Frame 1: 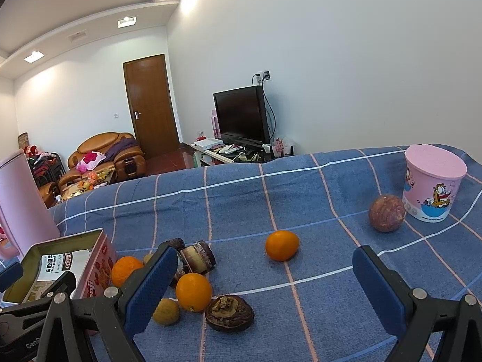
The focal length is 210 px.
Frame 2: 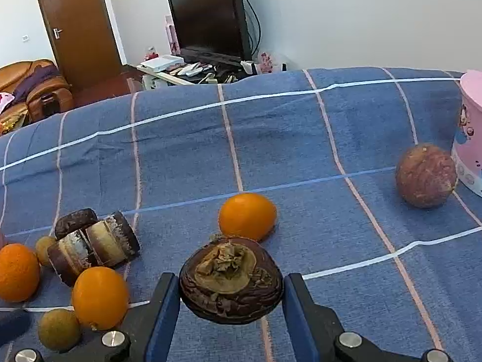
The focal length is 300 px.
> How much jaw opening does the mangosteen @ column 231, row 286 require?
approximately 3.6 cm
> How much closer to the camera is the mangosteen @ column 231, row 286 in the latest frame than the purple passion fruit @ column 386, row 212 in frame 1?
12.0 cm
